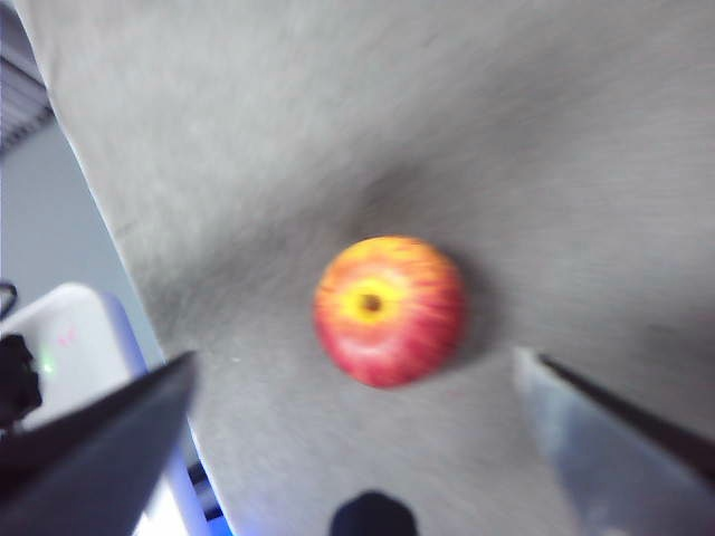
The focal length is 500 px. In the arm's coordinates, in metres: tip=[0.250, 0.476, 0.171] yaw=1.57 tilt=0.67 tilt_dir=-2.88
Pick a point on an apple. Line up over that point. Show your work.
Apple: at (391, 300)
Going straight down, the gripper lands at: (409, 383)
Offset right in the image ≈ -0.006 m
Offset up in the image ≈ 0.036 m
Image right, in the arm's axes = (cos(yaw), sin(yaw)) = (cos(1.57), sin(1.57)) = (0.001, 1.000)
Image up, in the arm's axes = (-sin(yaw), cos(yaw)) = (-1.000, 0.001)
Move = offset right × image right + offset up × image up = -0.006 × (0.001, 1.000) + 0.036 × (-1.000, 0.001) = (-0.036, -0.006) m
New position = tip + move = (0.250, 0.476) + (-0.036, -0.006) = (0.214, 0.470) m
Distance to move = √((-0.036)² + (-0.006)²) = 0.036 m
Lined up before the move (within 0.02 m)? 0.036 ≥ 0.02, so no
